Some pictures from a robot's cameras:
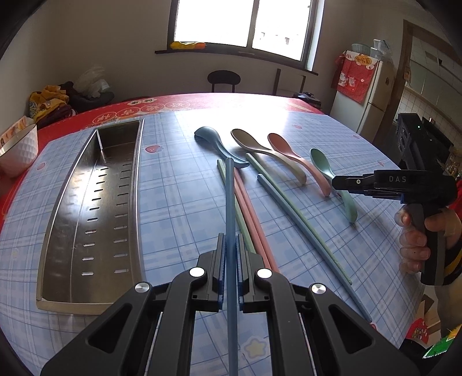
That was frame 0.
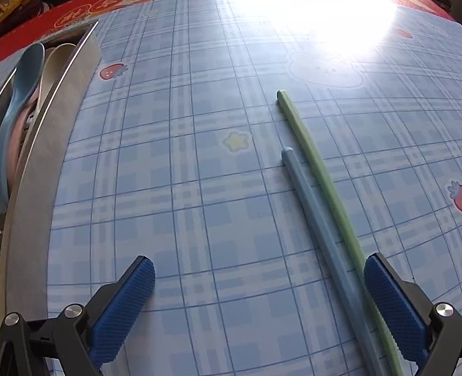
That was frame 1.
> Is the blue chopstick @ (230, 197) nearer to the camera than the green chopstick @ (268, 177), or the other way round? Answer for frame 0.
The blue chopstick.
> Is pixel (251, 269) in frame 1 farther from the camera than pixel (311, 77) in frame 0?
No.
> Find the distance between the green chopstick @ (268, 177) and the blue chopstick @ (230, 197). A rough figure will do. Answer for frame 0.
About 10 centimetres.
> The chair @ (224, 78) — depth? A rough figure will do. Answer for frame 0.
About 111 centimetres.
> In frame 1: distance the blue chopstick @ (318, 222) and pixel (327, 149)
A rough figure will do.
About 5 centimetres.
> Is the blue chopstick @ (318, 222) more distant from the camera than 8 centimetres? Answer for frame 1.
Yes.
